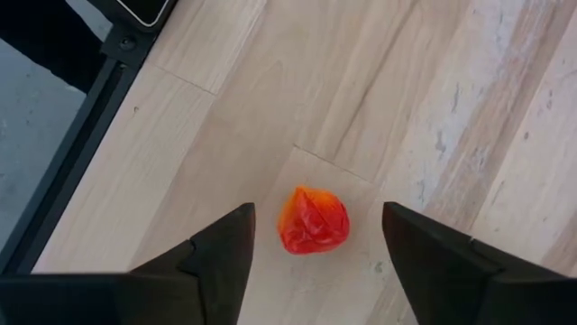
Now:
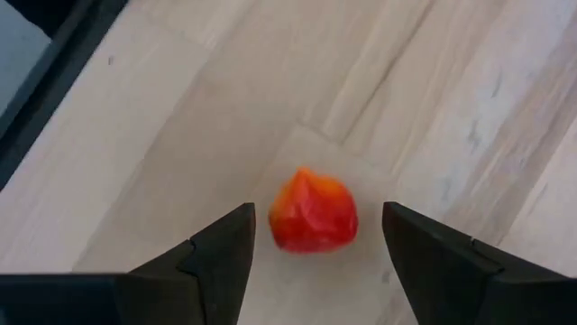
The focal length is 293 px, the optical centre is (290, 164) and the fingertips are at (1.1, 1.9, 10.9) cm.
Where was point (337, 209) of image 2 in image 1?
[331, 216]
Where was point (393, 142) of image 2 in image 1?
[374, 155]
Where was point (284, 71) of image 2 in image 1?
[279, 105]
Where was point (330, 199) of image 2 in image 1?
[324, 208]
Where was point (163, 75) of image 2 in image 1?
[180, 118]
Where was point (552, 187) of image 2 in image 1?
[508, 181]
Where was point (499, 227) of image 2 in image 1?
[469, 217]
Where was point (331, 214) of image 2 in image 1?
[326, 221]
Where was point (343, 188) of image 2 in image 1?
[334, 198]
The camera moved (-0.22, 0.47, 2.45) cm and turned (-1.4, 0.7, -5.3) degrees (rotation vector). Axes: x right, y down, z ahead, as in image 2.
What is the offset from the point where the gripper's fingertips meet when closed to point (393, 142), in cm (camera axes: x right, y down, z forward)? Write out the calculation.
Same point in image 1: (374, 155)
Lens distortion: small
With the camera's turn undone = (374, 155) rotated by (1.4, -0.7, 5.3) degrees = (371, 155)
Shift in x = 371 - 393 = -22 px
Pixels from centre = 371 - 290 = 81 px
Depth = (focal length × move right - pixels from centre × move ahead) / shift = (293 × (-0.22) - 81 × 2.45) / (-22) = (-64.46 - 198.45) / (-22) = -262.91 / (-22) = 12.0 cm
Right of the camera = (x - centre x) × depth / focal length = (393 - 290) × 12.0 / 293 = 4.2 cm
Down from the camera = (y - centre y) × depth / focal length = (142 - 164) × 12.0 / 293 = -0.9 cm
Offset = (right, down, depth) - fingertips = (4.2, -0.9, 12.0) - (1.1, 1.9, 10.9) = (3.1, -2.8, 1.1) cm
If I closed now, would that point be between the fingertips? no
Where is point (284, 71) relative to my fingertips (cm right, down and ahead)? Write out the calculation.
Same point in image 1: (279, 105)
Lens distortion: small
With the camera's turn undone = (279, 105) rotated by (1.4, -0.7, 5.3) degrees = (281, 97)
Shift in y = 97 - 71 = 26 px
Pixels from centre = 97 - 164 = -67 px
Depth = (focal length × move down - pixels from centre × move ahead) / shift = (293 × 0.47 - (-67) × 2.45) / 26 = (137.71 - (-164.15)) / 26 = 301.86 / 26 = 11.6 cm
Right of the camera = (x - centre x) × depth / focal length = (284 - 290) × 11.6 / 293 = -0.2 cm
Down from the camera = (y - centre y) × depth / focal length = (71 - 164) × 11.6 / 293 = -3.7 cm
Offset = (right, down, depth) - fingertips = (-0.2, -3.7, 11.6) - (1.1, 1.9, 10.9) = (-1.3, -5.6, 0.7) cm
If I closed now, would that point be between the fingertips? no
